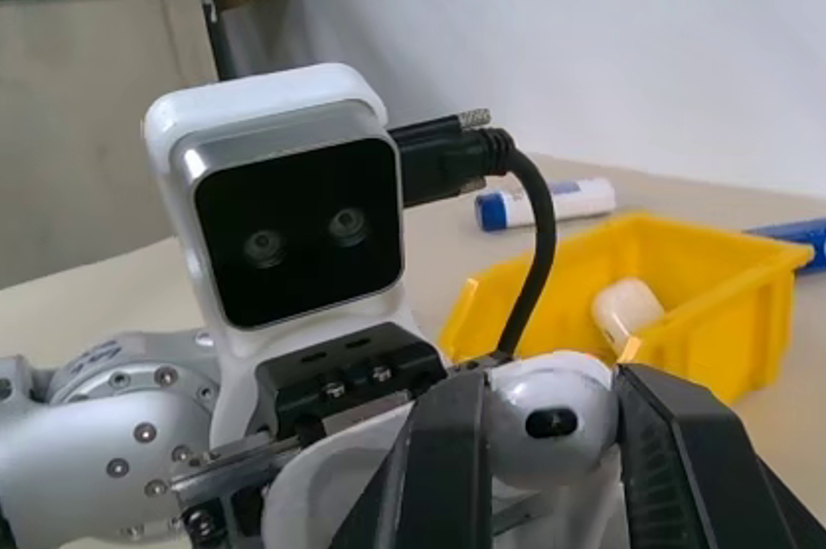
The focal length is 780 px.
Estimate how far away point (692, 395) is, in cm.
8.6
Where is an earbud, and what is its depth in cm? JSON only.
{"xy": [550, 425], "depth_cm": 9.6}
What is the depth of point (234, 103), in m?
0.157
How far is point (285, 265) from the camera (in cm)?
16.7
